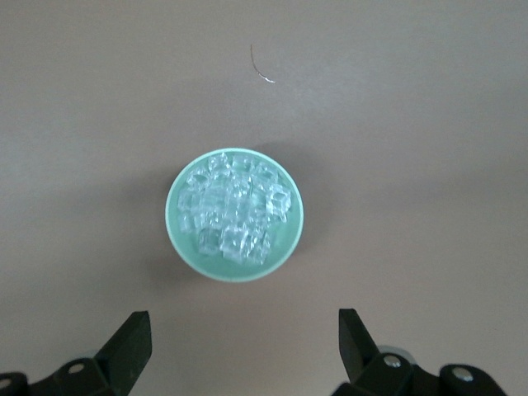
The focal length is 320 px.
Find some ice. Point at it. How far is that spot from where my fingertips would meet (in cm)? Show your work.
Where the fingertips would meet: pixel (244, 315), depth ≈ 16.4 cm
Ice: pixel (208, 237), depth ≈ 33.1 cm
Ahead = object depth − fingertip depth = 33.1 − 16.4 = 16.7 cm
Right of the fingertips ≈ -4.9 cm
Down from the fingertips ≈ -2.1 cm
Distance = √(ahead² + right² + down²) = √(16.7² + (-4.9)² + (-2.1)²) = 17.5 cm
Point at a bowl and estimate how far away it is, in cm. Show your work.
Position in the image: (215, 267)
Opposite edges: (165, 214), (303, 214)
Size in the image = 303 − 165 = 138 px
Real size ≈ 13.4 cm
Depth = focal length × real size ÷ size in the image = 320 × 13.4 ÷ 138 = 31.1 cm
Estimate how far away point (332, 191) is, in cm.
36.3
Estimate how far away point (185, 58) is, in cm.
33.0
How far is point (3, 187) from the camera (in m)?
0.35
